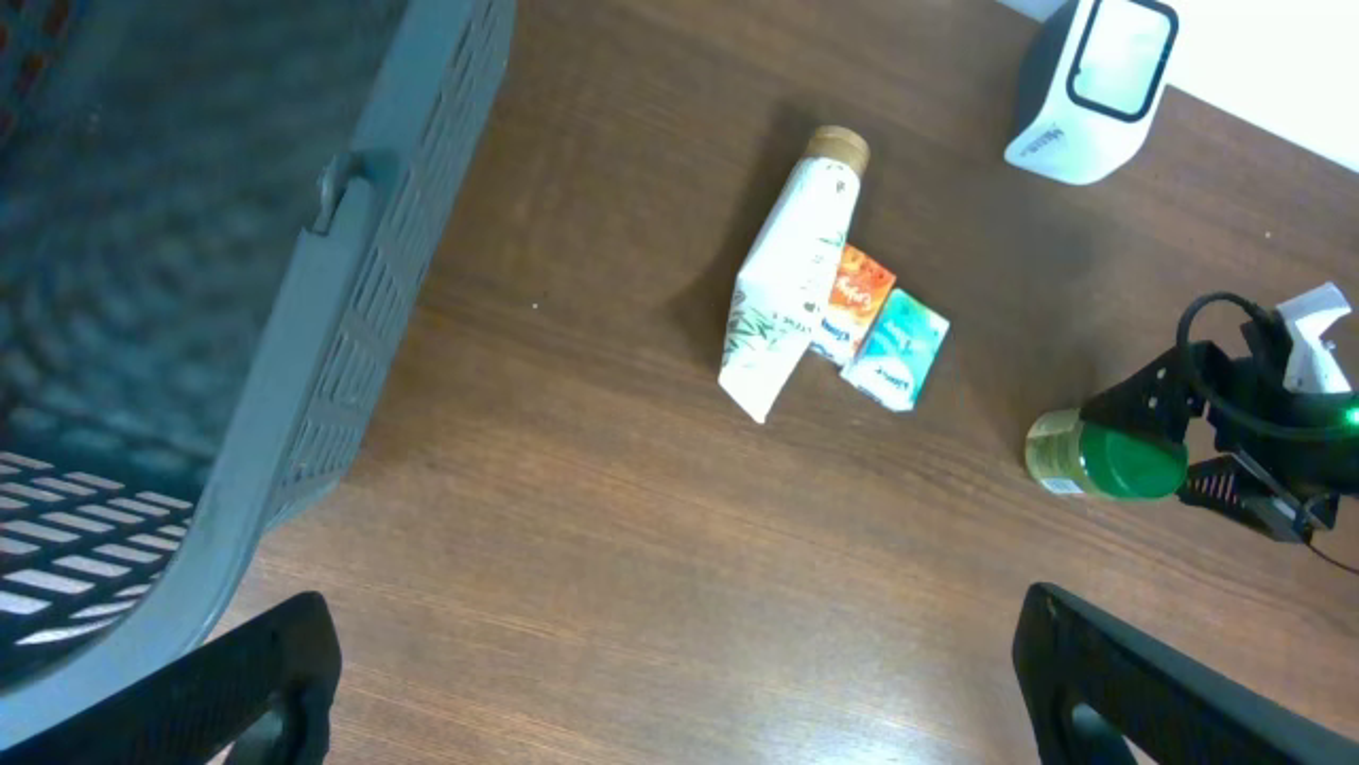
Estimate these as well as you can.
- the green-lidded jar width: 1.8 inches.
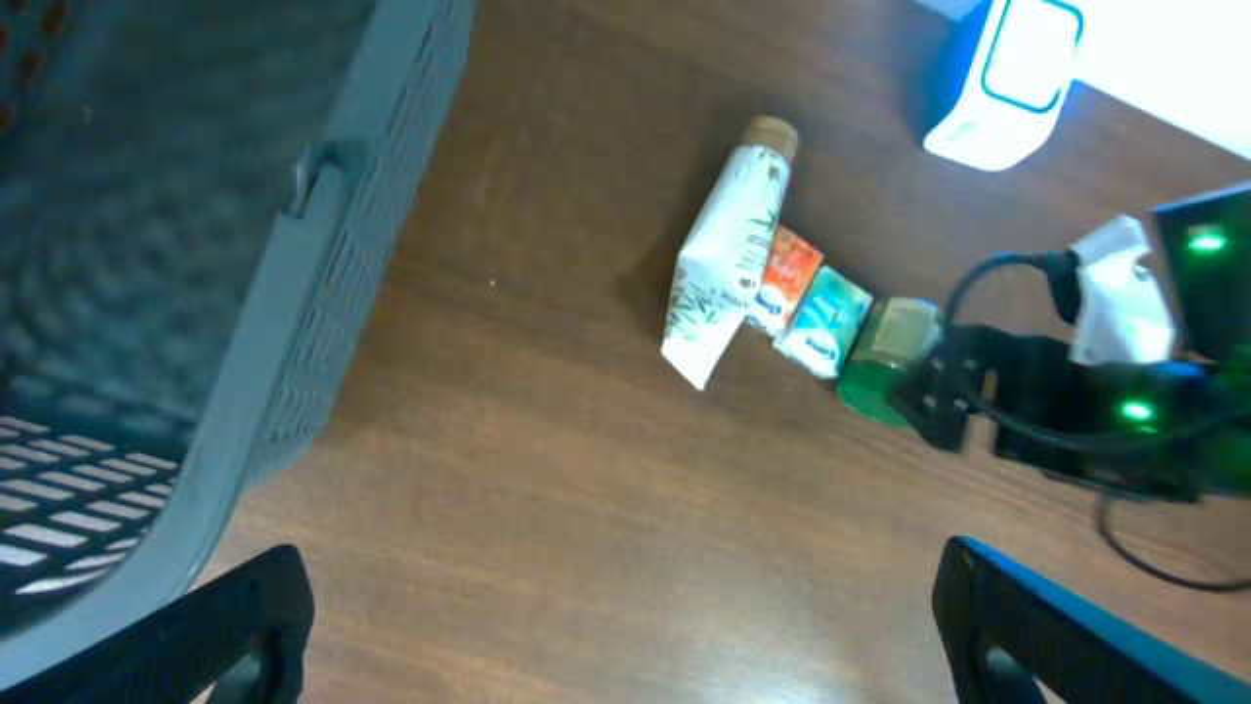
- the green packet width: 2.0 inches.
